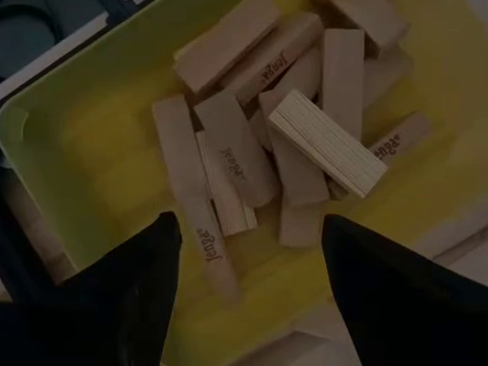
Q: Rejecting the object shown lower in the frame, which of the wooden plank located at 343,41 or the tan wooden block located at 219,112 would be chosen?
A: the wooden plank
Q: If a divider is placed between the wooden plank located at 343,41 and the tan wooden block located at 219,112, on which side of it in the image does the tan wooden block located at 219,112 end up, left or right?
A: left
Q: If the image were rotated 180 degrees in its own plane, which side of the wooden plank located at 343,41 would the tan wooden block located at 219,112 be on, left or right?
A: right
